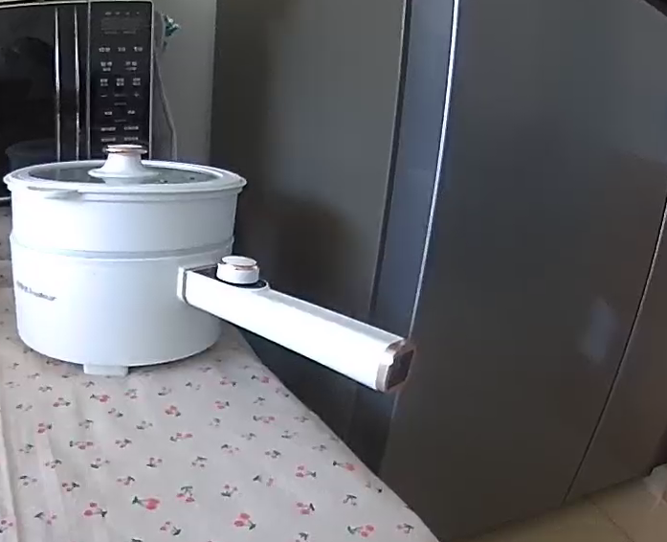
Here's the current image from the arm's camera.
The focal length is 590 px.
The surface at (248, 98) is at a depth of 86.0 cm.
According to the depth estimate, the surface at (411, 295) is 55.5 cm from the camera.
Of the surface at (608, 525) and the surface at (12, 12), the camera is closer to the surface at (12, 12).
